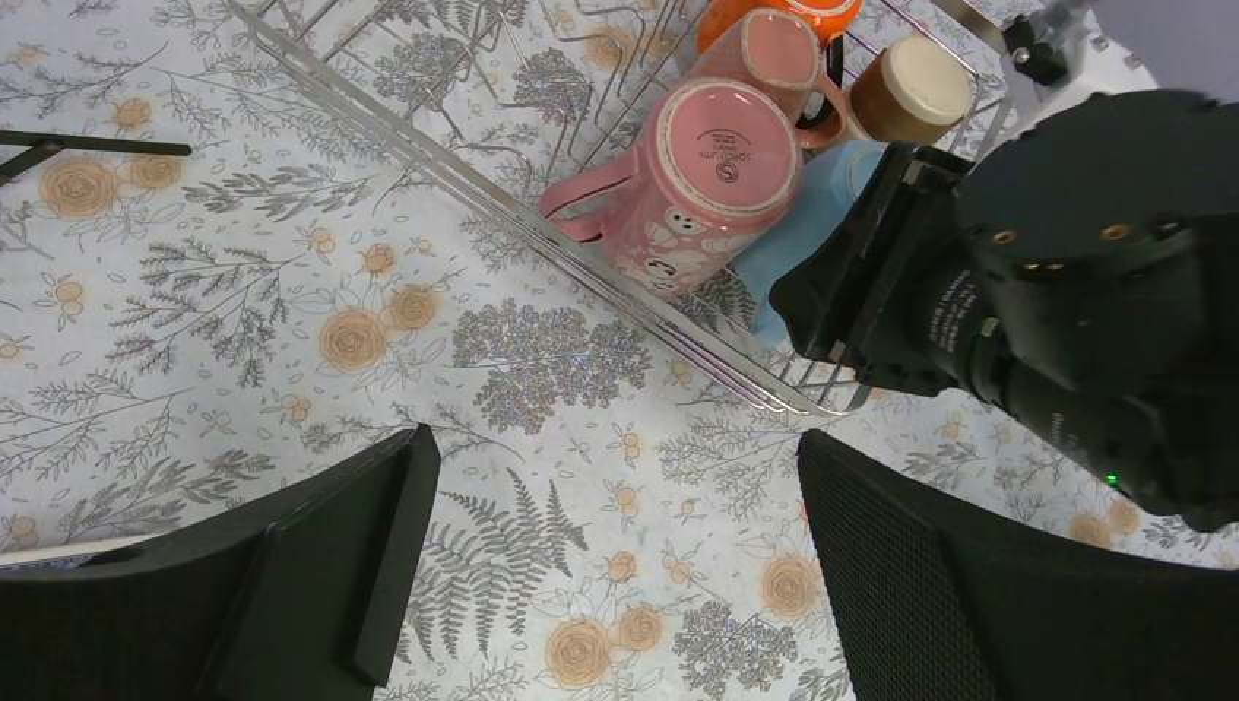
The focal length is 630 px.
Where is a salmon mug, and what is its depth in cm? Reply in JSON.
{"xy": [699, 186], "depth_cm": 30.5}
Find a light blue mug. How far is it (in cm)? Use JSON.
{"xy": [840, 168], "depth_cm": 33.6}
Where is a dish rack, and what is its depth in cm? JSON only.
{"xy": [402, 64], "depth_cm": 43.6}
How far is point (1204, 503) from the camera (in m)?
0.182
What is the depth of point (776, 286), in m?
0.344
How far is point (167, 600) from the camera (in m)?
0.062
